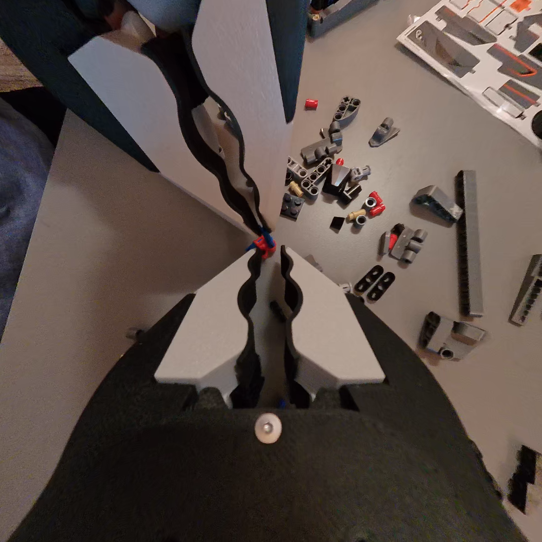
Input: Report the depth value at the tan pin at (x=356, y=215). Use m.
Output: 0.163 m.
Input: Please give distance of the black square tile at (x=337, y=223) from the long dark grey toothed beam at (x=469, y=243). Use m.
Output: 0.086 m.
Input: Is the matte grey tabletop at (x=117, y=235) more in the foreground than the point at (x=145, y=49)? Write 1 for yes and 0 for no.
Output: 0
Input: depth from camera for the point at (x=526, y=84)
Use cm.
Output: 17.3 cm.
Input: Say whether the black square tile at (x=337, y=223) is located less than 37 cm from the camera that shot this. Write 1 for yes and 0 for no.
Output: 1
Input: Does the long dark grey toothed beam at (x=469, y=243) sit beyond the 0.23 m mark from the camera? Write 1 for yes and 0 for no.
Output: 0
